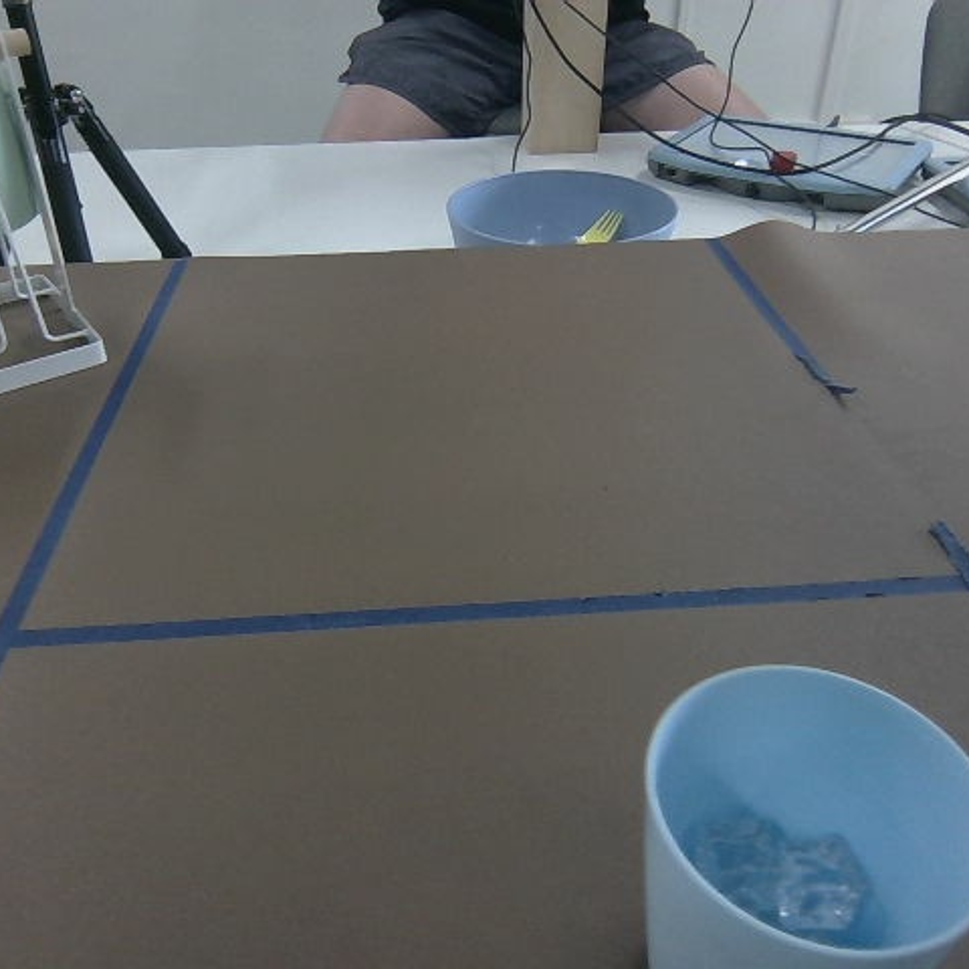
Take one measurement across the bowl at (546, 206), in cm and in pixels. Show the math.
Real span ≈ 19.7 cm
Edge pixels: (447, 210), (675, 204)
Span in the image = sqrt((675 - 447)^2 + (210 - 204)^2) = 228 px
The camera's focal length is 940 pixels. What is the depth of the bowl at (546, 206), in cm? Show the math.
Depth = focal length * real span / span in the image = 940 * 19.7 / 228 = 81.2 cm
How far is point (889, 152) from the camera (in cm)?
113.1
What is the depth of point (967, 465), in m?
0.465
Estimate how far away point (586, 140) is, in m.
1.233
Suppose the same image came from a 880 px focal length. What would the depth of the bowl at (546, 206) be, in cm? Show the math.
Depth = focal length * real span / span in the image = 880 * 19.7 / 228 = 76.0 cm
